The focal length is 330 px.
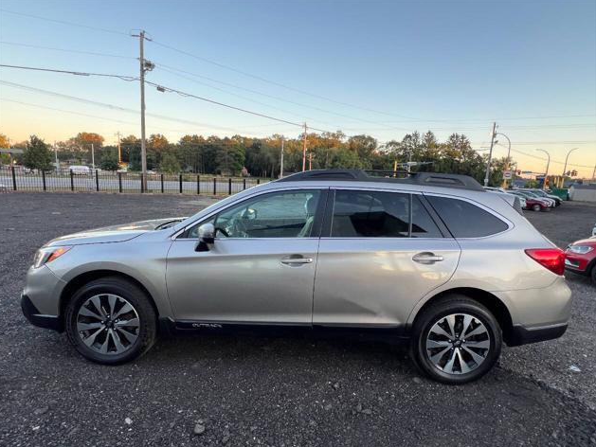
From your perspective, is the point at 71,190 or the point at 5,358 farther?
the point at 71,190

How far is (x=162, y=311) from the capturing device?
2.84 metres

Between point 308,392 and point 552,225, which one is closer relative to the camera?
point 308,392

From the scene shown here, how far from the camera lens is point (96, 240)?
292 centimetres

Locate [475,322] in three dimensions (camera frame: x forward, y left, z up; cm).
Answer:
(275, -147, -82)

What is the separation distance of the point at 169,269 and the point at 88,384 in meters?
1.09

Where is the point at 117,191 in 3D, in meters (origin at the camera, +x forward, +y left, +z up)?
(22.03, 12.04, 2.11)

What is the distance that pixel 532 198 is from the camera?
2657 centimetres

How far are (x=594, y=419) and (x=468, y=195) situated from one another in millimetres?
1891

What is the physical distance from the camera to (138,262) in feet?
9.07

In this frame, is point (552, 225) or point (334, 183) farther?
point (552, 225)

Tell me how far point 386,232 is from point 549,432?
5.85 feet

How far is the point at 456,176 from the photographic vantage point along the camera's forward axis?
3.20 metres

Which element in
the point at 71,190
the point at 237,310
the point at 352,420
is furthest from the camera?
the point at 71,190

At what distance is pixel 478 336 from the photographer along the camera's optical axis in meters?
2.76

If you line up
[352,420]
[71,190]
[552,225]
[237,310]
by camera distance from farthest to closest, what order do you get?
1. [71,190]
2. [552,225]
3. [237,310]
4. [352,420]

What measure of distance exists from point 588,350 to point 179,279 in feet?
13.8

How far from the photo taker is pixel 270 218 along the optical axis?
308 cm

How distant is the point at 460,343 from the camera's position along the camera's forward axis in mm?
2769

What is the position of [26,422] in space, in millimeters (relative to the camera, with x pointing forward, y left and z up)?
(2223, 1824, -1339)

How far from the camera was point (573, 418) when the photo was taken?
2.46m

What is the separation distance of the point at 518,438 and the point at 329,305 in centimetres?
155

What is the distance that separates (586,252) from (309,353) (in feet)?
18.6
